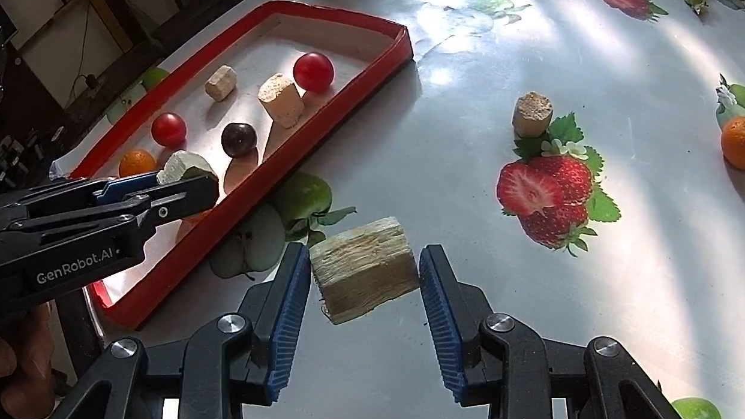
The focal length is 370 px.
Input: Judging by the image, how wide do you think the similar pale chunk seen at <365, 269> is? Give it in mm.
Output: 32 millimeters
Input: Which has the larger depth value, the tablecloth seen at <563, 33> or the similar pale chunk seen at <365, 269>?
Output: The tablecloth
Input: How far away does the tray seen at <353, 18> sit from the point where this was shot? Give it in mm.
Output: 315 millimeters
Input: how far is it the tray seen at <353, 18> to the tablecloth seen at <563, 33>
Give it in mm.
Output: 187 millimeters
